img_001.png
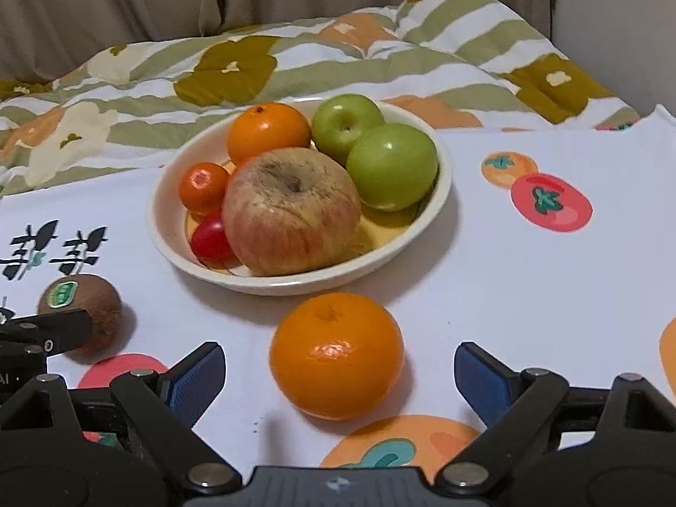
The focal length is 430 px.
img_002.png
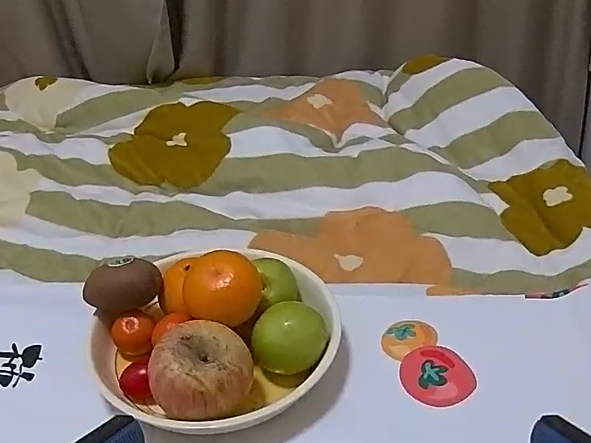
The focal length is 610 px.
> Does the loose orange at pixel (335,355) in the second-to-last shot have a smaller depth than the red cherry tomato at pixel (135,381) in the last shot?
Yes.
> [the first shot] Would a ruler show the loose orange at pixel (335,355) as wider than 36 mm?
Yes.
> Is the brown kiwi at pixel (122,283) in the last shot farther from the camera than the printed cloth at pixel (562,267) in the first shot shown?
Yes.
